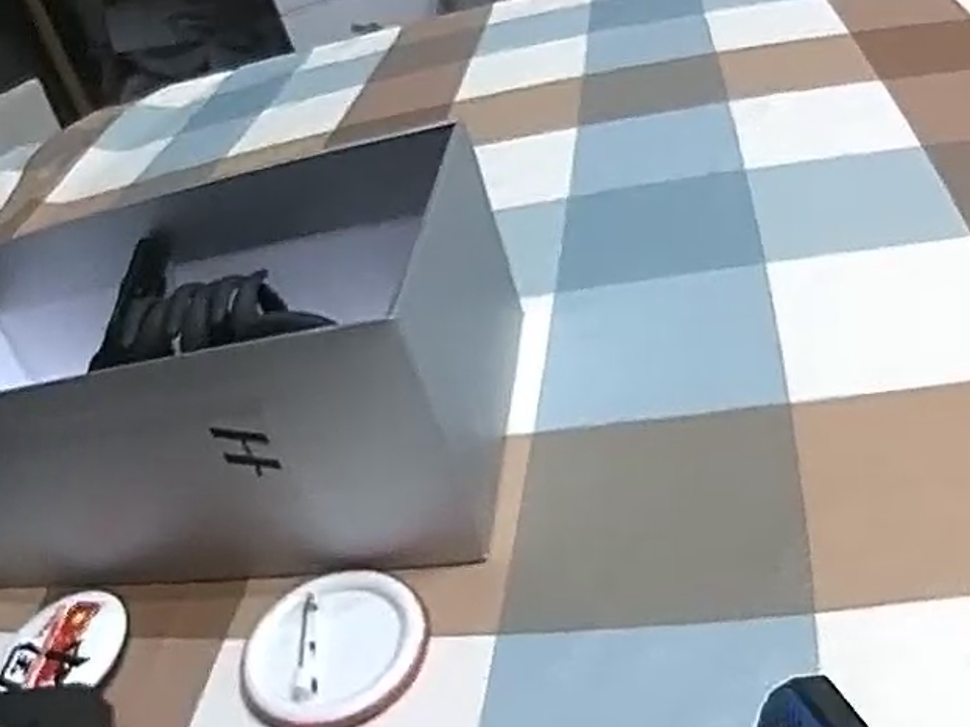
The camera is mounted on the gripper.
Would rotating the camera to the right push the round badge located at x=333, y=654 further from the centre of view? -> Yes
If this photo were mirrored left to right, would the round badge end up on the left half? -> No
